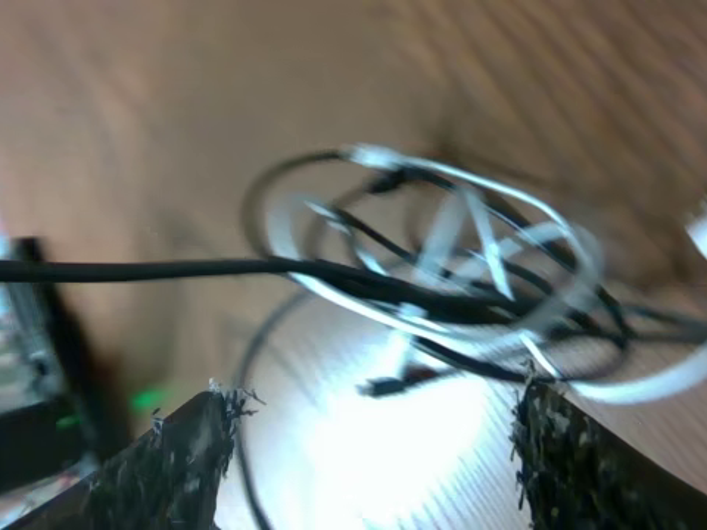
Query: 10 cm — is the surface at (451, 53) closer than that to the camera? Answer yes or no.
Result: No
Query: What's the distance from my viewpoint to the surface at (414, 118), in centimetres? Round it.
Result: 26
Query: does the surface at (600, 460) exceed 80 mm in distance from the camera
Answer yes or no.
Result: No
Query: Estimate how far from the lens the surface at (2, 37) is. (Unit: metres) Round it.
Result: 0.54
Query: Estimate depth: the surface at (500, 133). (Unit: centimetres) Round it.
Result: 24
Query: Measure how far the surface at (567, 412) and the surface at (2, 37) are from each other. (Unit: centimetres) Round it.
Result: 69
